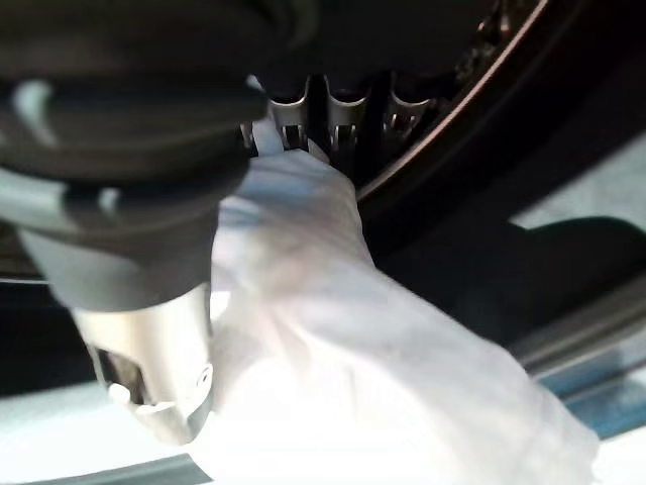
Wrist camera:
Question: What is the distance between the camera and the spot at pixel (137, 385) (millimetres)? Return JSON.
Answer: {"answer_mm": 75}

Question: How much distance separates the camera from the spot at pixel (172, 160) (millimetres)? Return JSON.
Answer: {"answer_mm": 54}

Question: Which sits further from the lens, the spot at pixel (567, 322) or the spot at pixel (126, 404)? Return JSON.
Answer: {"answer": "spot at pixel (567, 322)"}

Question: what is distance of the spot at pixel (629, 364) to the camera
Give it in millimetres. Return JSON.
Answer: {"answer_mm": 139}

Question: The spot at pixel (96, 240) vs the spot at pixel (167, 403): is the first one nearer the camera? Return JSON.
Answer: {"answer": true}

